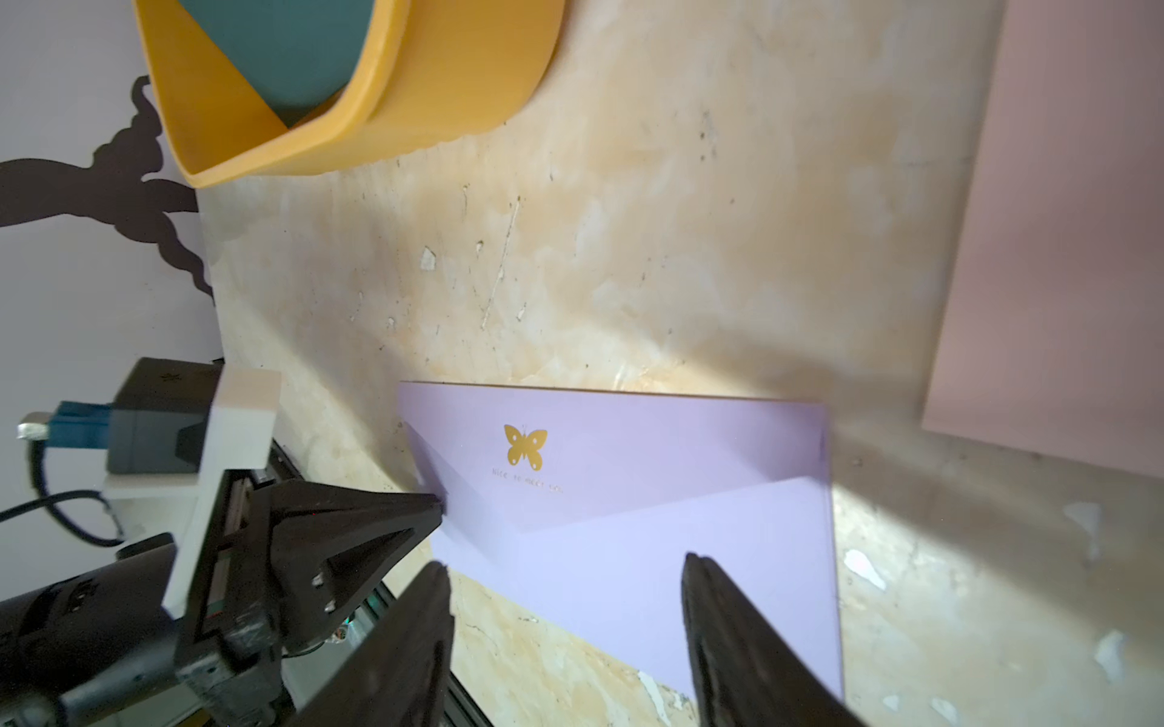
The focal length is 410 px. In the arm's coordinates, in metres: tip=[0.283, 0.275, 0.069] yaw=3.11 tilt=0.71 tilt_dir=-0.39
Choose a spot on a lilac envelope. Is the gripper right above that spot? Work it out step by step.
Lilac envelope: pixel (629, 503)
Spot straight below the gripper: (677, 477)
Offset right in the image ≈ -0.018 m
Offset up in the image ≈ -0.018 m
Image right, in the arm's axes = (cos(yaw), sin(yaw)) = (cos(3.11), sin(3.11)) = (-1.000, 0.032)
Image up, in the arm's axes = (-sin(yaw), cos(yaw)) = (-0.032, -1.000)
Move = offset right · image right + offset up · image up = -0.018 · (-1.000, 0.032) + (-0.018) · (-0.032, -1.000) = (0.019, 0.017) m
Goal = tip + move = (0.283, 0.275) + (0.019, 0.017) = (0.302, 0.292) m
Distance to move = √(0.019² + 0.017²) = 0.025 m
Lined up (within 0.02 m)? 0.025 ≥ 0.02, so no
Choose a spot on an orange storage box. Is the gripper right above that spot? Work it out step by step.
Orange storage box: pixel (441, 82)
Spot straight below the gripper: (677, 477)
Offset right in the image ≈ -0.055 m
Offset up in the image ≈ 0.111 m
Image right, in the arm's axes = (cos(yaw), sin(yaw)) = (cos(3.11), sin(3.11)) = (-1.000, 0.032)
Image up, in the arm's axes = (-sin(yaw), cos(yaw)) = (-0.032, -1.000)
Move = offset right · image right + offset up · image up = -0.055 · (-1.000, 0.032) + 0.111 · (-0.032, -1.000) = (0.051, -0.113) m
Goal = tip + move = (0.283, 0.275) + (0.051, -0.113) = (0.334, 0.162) m
Distance to move = √(0.051² + (-0.113)²) = 0.124 m
Lined up (within 0.02 m)? 0.124 ≥ 0.02, so no
